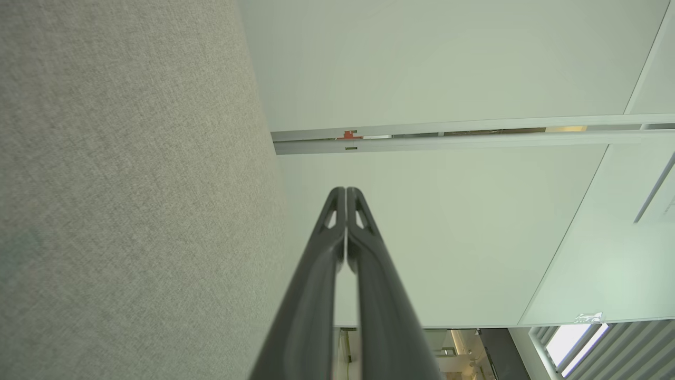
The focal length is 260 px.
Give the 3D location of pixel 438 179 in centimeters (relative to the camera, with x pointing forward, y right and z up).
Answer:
(80.2, 31.5, 0.2)

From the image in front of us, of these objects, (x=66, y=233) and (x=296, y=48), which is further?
(x=296, y=48)

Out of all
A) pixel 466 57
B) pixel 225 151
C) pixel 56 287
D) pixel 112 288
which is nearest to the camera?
pixel 56 287

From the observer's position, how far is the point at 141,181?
0.549 feet

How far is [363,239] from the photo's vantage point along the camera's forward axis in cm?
7.6

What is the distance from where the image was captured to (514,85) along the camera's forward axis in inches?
24.89

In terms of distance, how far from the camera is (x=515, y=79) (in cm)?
62.4

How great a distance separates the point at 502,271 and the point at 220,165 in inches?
44.72

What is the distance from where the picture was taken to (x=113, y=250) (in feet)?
0.485

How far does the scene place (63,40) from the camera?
12.2 centimetres

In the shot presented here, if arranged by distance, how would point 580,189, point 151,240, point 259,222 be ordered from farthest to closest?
point 580,189
point 259,222
point 151,240

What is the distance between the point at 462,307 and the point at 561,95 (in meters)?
0.938

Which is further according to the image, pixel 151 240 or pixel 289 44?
pixel 289 44

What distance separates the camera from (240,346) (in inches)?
11.05

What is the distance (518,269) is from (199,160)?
1164 mm

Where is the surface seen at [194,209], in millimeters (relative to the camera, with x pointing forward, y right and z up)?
(218, -123, -25)

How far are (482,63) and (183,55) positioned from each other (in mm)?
650

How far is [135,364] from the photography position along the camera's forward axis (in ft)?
0.520

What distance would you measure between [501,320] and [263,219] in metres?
1.268

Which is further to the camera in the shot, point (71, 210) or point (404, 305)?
point (71, 210)

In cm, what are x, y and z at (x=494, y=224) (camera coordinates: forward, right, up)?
(88.3, 54.5, -15.2)

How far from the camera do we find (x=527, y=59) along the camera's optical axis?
1.962ft

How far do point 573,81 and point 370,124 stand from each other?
1.685ft
